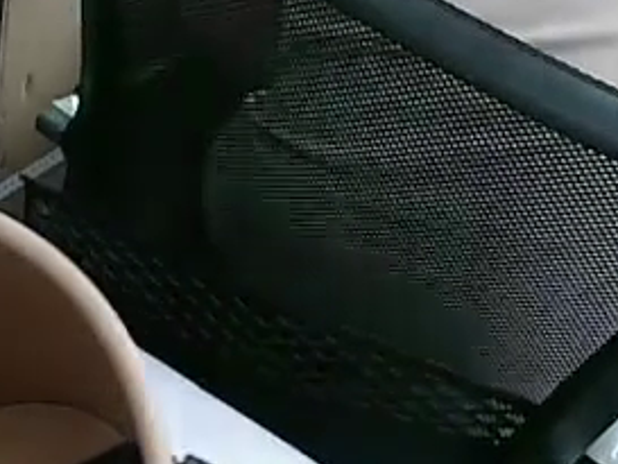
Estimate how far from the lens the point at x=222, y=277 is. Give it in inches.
26.0 in

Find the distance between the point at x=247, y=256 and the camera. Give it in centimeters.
63.7 cm

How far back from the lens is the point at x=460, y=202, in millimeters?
562 mm

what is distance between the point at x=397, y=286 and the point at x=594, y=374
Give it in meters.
0.117 m

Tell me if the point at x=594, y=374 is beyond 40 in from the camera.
No

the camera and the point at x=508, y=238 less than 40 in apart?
Yes

